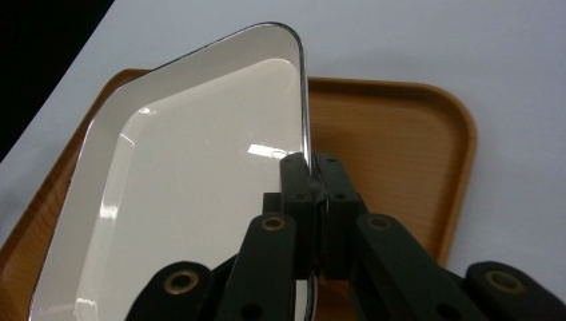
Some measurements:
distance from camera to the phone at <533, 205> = not in the image
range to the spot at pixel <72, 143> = 0.329 metres
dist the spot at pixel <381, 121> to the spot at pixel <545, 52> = 0.083 metres
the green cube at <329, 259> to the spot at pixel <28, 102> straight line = not in this picture
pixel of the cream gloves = not visible
